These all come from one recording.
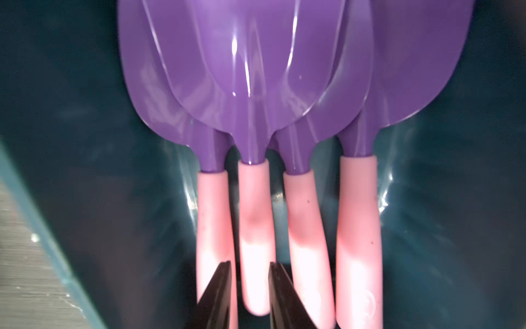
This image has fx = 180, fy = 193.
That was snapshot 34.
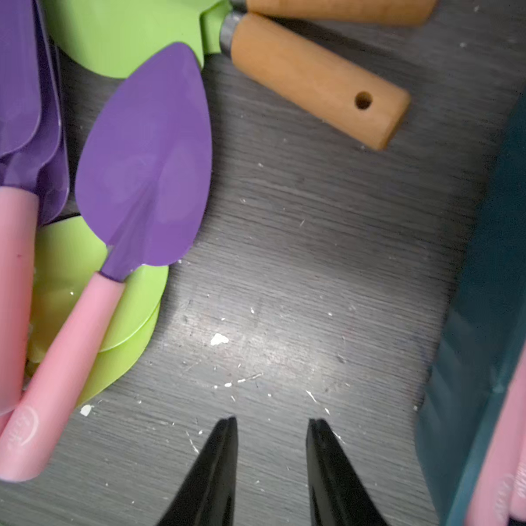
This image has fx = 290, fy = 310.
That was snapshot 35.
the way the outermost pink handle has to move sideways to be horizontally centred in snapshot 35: right.
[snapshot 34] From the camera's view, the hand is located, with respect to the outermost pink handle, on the left.
